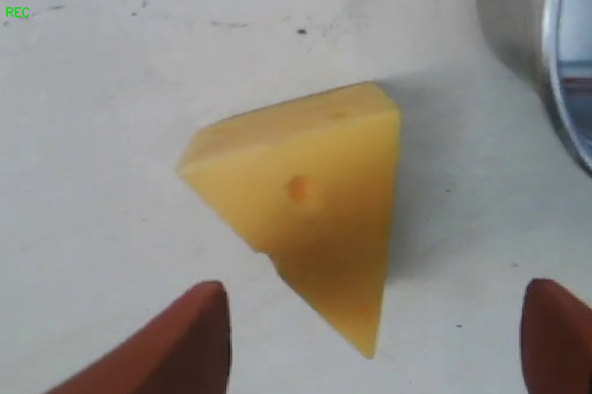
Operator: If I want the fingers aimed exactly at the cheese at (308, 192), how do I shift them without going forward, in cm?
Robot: left 1.5 centimetres / up 2.3 centimetres
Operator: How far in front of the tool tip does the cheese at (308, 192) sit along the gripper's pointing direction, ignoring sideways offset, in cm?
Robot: 1.7 centimetres
